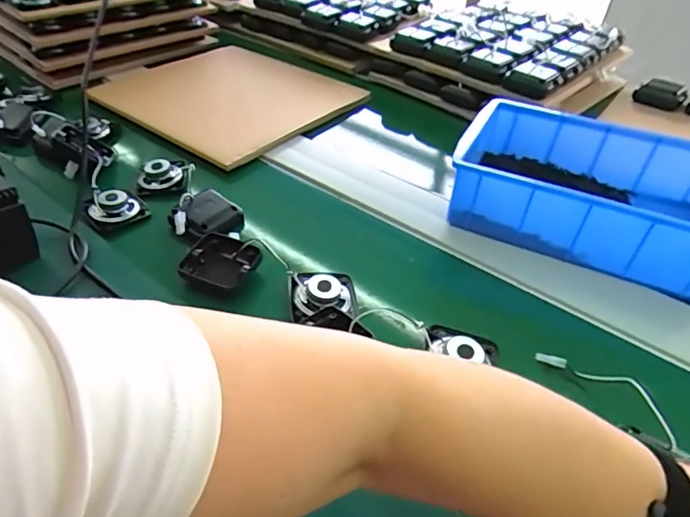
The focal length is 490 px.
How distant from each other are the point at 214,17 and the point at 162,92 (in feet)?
0.781

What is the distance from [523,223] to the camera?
548 mm

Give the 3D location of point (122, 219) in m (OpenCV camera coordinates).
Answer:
(-0.278, -0.048, 0.601)

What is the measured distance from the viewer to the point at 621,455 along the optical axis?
0.249m

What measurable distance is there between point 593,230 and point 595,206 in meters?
0.029

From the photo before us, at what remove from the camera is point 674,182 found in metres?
0.635

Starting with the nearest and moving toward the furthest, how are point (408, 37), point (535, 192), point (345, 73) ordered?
point (535, 192) < point (408, 37) < point (345, 73)

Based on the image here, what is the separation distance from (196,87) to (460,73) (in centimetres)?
52.6

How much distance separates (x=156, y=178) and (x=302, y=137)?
0.762ft

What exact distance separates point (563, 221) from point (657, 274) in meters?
0.103

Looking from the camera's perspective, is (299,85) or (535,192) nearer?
(535,192)

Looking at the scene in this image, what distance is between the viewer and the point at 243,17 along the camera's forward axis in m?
1.110

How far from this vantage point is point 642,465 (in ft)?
0.831

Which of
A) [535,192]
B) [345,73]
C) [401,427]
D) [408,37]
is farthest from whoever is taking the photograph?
[345,73]

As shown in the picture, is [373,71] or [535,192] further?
[373,71]

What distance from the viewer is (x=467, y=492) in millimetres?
233

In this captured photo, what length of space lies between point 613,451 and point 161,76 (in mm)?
997

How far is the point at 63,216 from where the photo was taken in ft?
1.908

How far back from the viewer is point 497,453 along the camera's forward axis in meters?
0.228

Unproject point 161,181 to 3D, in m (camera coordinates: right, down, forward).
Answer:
(-0.247, -0.103, 0.650)

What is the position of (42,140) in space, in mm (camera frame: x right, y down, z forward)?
(-454, -177, 717)

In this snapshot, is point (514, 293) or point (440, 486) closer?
point (440, 486)

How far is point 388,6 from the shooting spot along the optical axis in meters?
0.985
